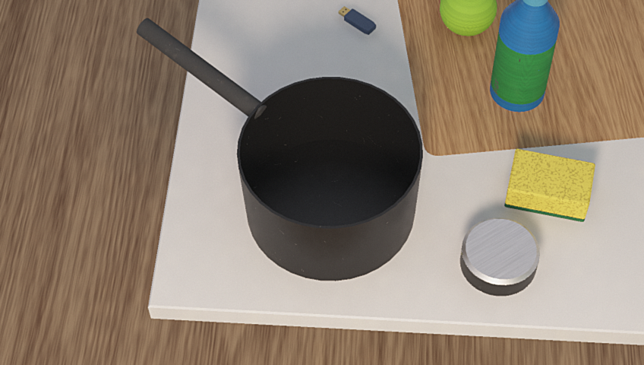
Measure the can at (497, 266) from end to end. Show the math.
Real span ≈ 8.8 cm
Opposite edges: (493, 295), (506, 218)
Apparent span = sqrt((506 - 493)^2 + (295 - 218)^2) = 78 px
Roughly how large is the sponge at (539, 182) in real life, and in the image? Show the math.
Real span ≈ 9.1 cm
Opposite edges: (509, 177), (590, 193)
Apparent span = sqrt((590 - 509)^2 + (193 - 177)^2) = 83 px
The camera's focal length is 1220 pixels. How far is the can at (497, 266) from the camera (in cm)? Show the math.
Depth = focal length * real span / apparent span = 1220 * 8.8 / 78 = 137.6 cm
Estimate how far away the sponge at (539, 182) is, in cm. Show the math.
Depth = focal length * real span / apparent span = 1220 * 9.1 / 83 = 133.8 cm
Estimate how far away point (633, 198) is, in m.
1.410
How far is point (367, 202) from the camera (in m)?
1.408
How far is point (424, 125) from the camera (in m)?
1.472
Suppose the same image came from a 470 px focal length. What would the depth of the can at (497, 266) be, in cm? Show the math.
Depth = focal length * real span / apparent span = 470 * 8.8 / 78 = 53.0 cm
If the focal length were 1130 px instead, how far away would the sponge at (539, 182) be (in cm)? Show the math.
Depth = focal length * real span / apparent span = 1130 * 9.1 / 83 = 123.9 cm
